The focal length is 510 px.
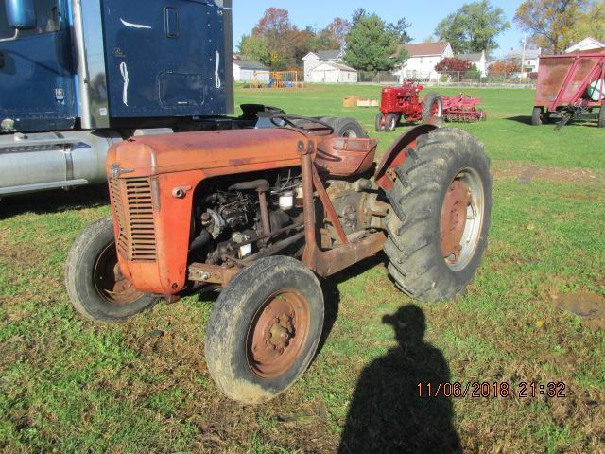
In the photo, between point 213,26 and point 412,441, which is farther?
point 213,26

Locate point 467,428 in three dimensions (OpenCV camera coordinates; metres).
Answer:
(0.81, 0.99, 2.48)

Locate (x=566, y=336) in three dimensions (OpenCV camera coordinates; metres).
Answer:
(1.71, 0.71, 3.29)

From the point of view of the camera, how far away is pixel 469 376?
113 inches

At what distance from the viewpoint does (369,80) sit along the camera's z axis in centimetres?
6109

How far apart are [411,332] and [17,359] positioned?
247 centimetres

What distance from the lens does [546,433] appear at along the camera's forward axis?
2.44 metres

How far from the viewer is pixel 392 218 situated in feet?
11.2

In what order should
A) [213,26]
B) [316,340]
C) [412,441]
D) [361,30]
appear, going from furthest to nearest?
[361,30], [213,26], [316,340], [412,441]

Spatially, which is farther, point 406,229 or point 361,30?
point 361,30

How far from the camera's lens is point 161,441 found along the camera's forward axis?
95.0 inches

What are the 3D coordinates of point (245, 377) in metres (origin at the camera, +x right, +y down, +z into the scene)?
(-0.28, 0.74, 2.48)

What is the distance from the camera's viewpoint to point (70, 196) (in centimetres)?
727

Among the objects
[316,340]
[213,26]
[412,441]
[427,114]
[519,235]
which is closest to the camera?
[412,441]

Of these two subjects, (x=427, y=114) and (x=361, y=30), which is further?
(x=361, y=30)

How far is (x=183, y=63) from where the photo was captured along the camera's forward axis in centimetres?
618

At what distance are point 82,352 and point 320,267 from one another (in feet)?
5.16

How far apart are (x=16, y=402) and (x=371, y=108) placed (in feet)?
78.7

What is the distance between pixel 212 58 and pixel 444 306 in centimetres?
451

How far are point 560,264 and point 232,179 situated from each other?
310 centimetres

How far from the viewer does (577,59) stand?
16312mm

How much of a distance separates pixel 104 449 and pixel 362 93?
3839cm

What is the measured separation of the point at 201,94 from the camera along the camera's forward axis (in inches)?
255
